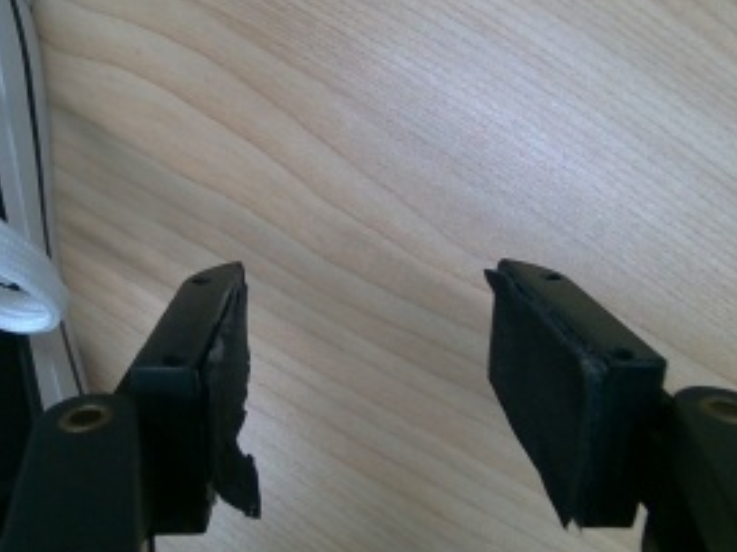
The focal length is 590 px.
<question>is the surface at 199,330 behind the surface at 365,191 depth-wise
A. No
B. Yes</question>
<answer>A</answer>
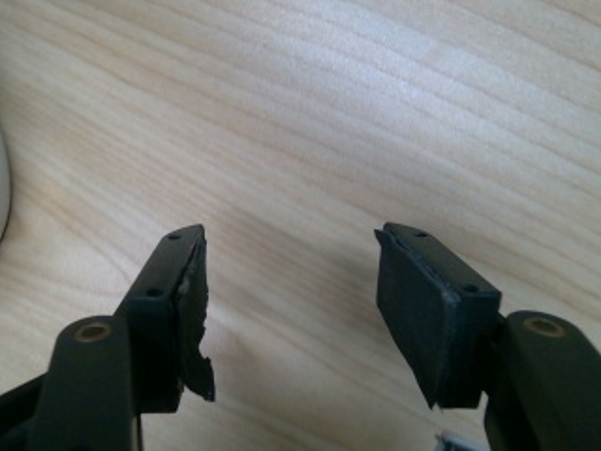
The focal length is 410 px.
<question>is the surface at 491,100 behind the surface at 87,354 depth-wise
A. No
B. Yes</question>
<answer>B</answer>
